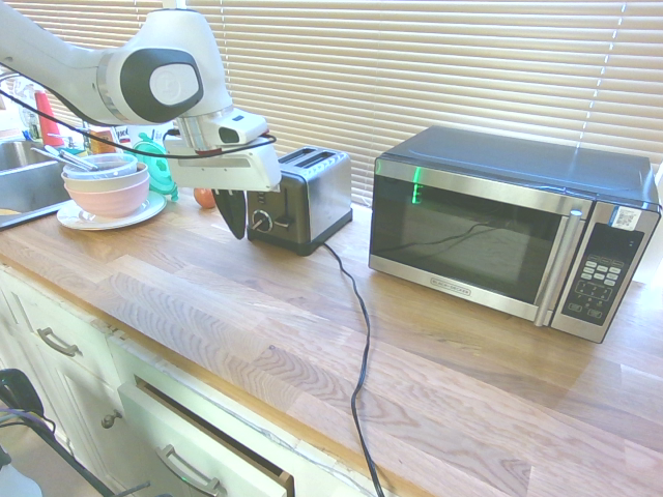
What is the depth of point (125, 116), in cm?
51.2
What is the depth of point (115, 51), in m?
0.484
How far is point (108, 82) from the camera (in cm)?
48.3
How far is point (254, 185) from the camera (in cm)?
62.9
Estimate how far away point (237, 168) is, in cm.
62.4
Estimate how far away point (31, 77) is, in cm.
49.2
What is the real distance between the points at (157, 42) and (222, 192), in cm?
23.6
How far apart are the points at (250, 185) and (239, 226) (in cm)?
9.2
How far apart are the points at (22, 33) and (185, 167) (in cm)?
25.6
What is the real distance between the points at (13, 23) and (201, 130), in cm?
22.6
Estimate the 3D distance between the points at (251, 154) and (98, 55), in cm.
21.5
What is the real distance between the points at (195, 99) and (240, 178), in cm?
13.5
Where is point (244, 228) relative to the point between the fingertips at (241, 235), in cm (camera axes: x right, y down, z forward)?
0.7, -1.2, -0.9
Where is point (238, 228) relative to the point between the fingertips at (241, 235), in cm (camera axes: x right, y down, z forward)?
0.0, -1.2, -2.3
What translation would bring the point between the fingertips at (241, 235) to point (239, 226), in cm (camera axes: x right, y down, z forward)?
0.2, -1.5, -2.6
